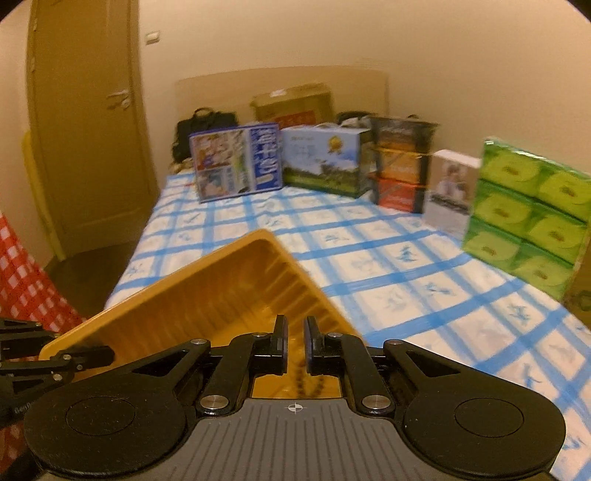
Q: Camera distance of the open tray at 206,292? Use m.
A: 0.274m
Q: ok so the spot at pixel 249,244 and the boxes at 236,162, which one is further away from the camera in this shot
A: the boxes at 236,162
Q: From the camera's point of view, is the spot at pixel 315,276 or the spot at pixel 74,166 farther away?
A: the spot at pixel 74,166
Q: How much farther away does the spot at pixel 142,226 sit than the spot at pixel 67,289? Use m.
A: 0.388m
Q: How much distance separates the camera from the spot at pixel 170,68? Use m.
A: 1.247m
